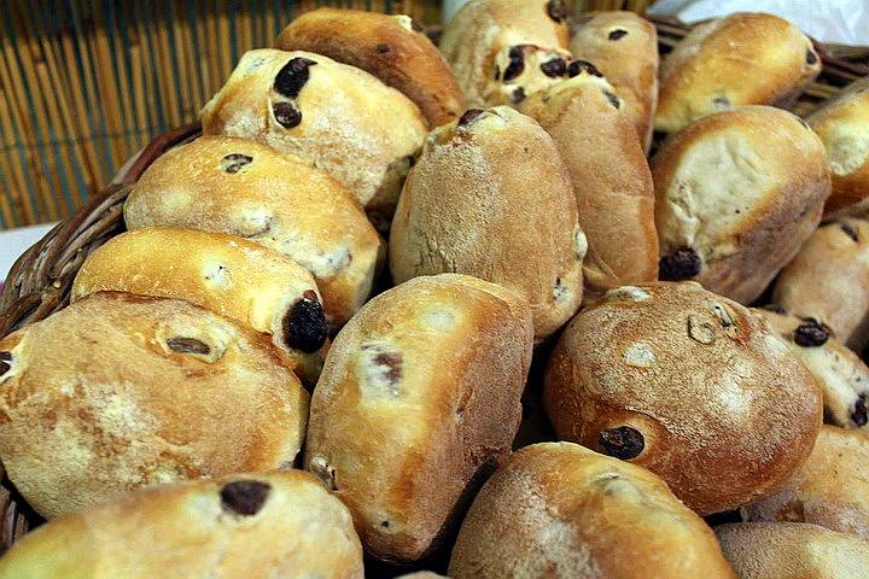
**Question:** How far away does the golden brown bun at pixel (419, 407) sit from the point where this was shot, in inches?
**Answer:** 14.9

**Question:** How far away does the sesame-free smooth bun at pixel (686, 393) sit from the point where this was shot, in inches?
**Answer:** 16.4

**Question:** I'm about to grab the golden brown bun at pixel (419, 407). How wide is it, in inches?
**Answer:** 2.5

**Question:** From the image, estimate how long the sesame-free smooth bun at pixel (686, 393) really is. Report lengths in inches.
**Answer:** 3.7

